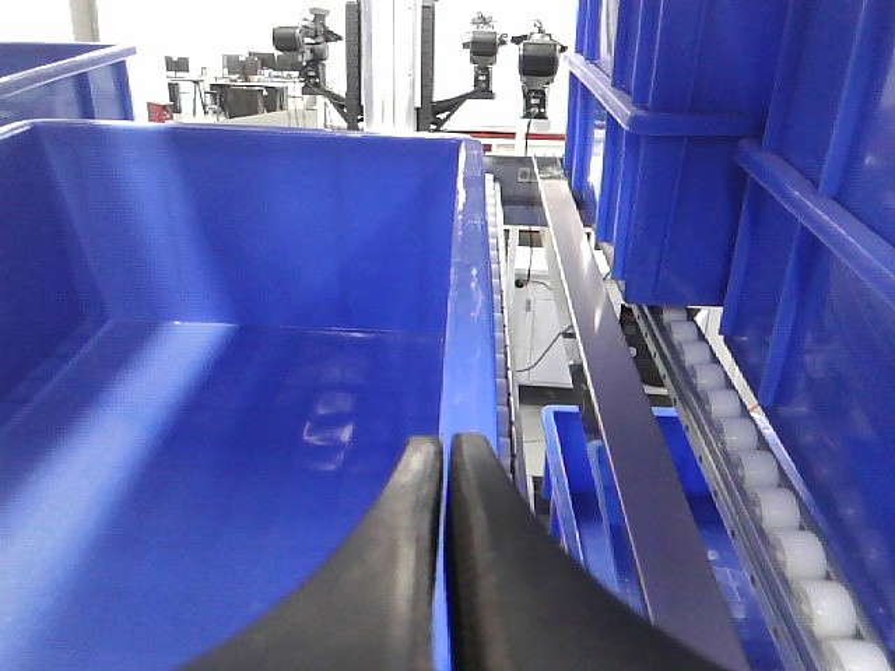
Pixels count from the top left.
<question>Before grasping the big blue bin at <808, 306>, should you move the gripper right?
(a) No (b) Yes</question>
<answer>b</answer>
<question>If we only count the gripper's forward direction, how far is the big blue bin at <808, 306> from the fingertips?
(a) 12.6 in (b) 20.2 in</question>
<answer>a</answer>
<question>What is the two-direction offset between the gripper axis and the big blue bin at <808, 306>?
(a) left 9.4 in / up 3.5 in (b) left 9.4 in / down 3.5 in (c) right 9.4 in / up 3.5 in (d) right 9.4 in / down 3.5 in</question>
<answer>d</answer>
